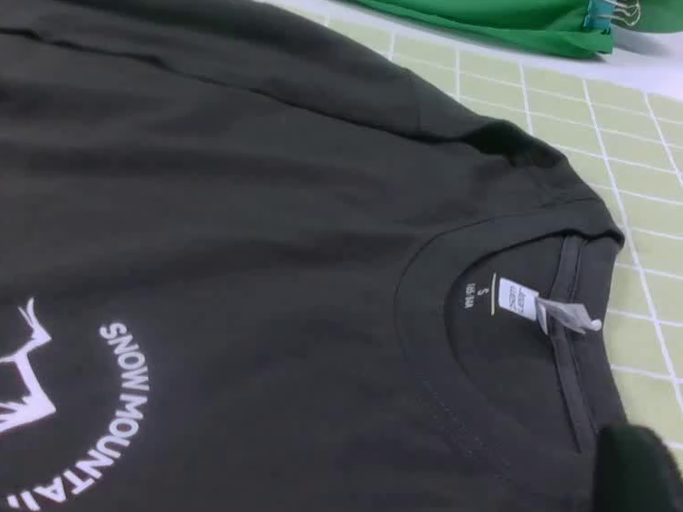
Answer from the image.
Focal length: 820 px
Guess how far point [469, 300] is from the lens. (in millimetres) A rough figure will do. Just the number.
365
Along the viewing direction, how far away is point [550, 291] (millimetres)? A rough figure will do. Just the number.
378
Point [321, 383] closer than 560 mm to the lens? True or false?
true
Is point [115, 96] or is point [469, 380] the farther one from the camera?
point [115, 96]
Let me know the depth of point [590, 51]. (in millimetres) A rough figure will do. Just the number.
634
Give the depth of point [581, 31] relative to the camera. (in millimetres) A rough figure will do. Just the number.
636
